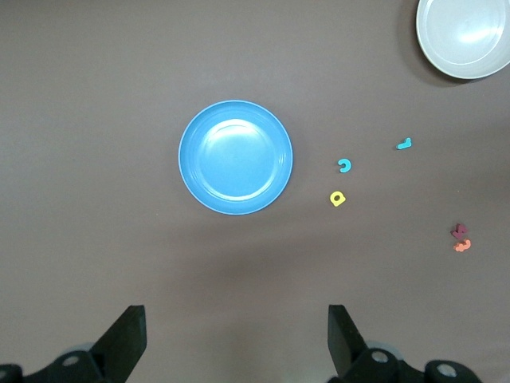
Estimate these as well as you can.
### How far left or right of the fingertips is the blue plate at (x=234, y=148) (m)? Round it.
Left 0.03 metres

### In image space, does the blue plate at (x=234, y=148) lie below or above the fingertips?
Above

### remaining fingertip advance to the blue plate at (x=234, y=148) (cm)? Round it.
40 centimetres

